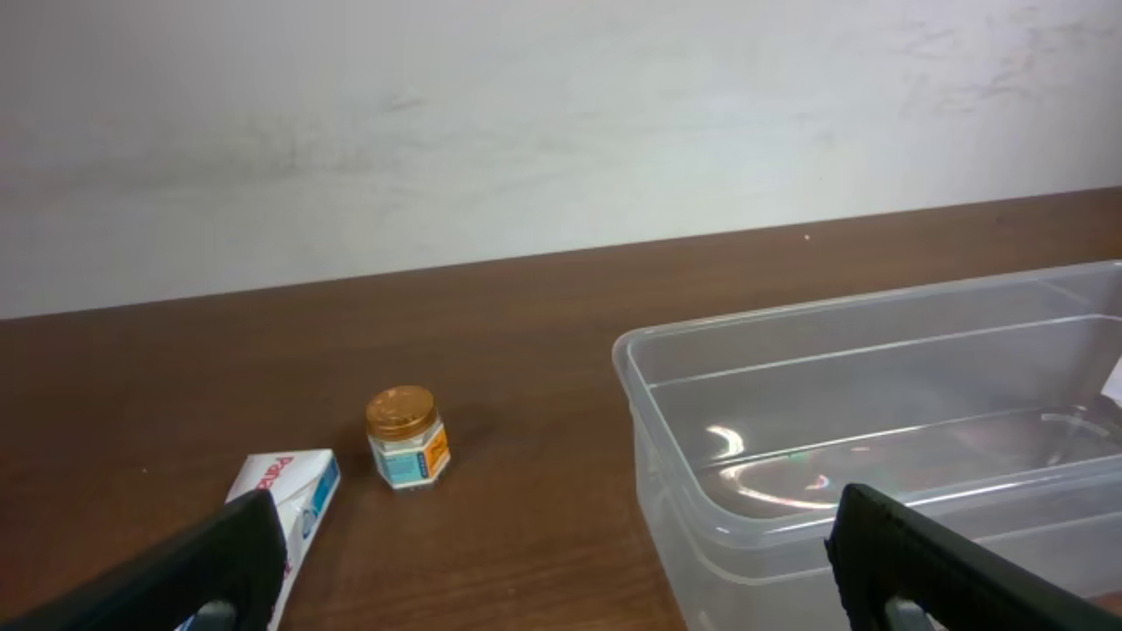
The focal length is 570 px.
Query: Is a gripper opening of 20 millimetres wide enough to fit around the jar?
A) Yes
B) No
Result: B
Query: Which way across the photo must the jar be dragged so that it reaches the box located at (917,391)? Select right or left.
A) left
B) right
Result: B
